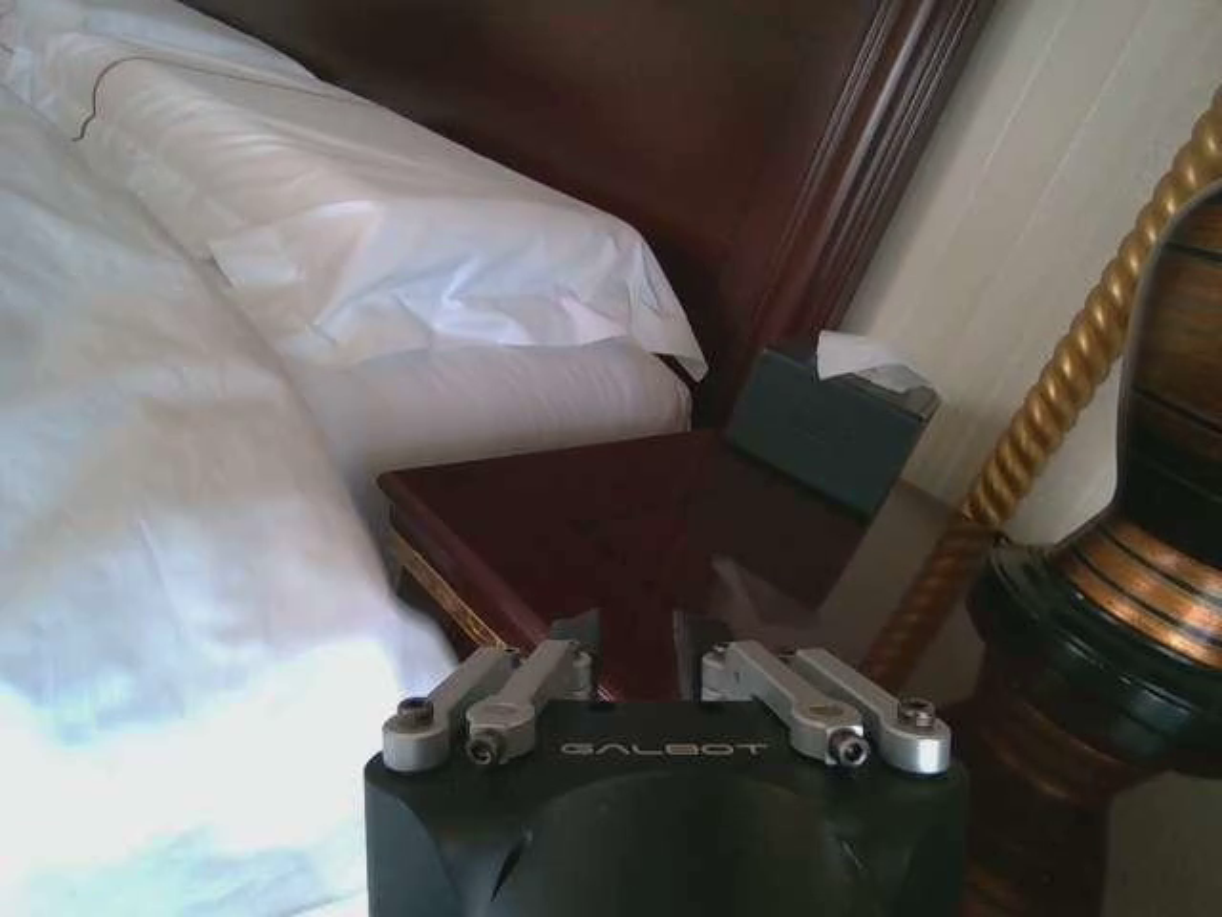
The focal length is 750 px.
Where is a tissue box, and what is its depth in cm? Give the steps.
Pixel: (842, 434)
Opposite edges: (750, 378), (908, 457)
Size in the image = sqrt((908 - 750)^2 + (457 - 378)^2) = 177 px
Actual size ≈ 12.1 cm
Distance from the camera = focal length * actual size / size in the image = 750 * 12.1 / 177 = 51.3 cm
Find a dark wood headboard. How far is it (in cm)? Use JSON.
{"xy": [753, 132], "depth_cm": 77.2}
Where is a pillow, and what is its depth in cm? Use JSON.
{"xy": [367, 239], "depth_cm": 53.4}
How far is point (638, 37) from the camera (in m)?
0.851
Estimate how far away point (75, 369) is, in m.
0.389
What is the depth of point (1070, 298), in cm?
65.7
